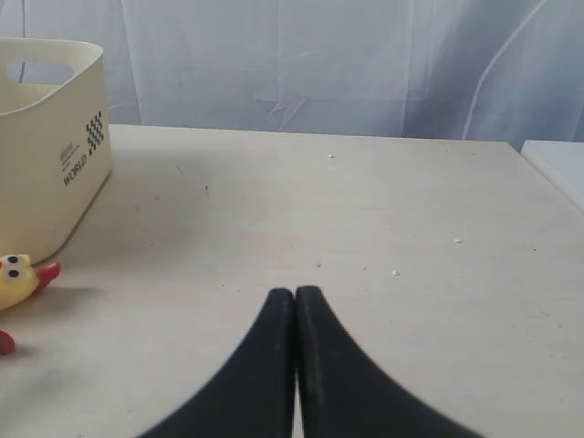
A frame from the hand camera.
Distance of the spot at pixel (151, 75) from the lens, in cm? Depth: 75.3 cm.
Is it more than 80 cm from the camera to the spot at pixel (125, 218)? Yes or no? no
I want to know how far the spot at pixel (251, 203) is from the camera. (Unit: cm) It's 50.6 cm away.
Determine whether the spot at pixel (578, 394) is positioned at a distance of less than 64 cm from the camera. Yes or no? yes
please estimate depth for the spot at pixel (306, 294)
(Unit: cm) 11.3 cm from the camera.
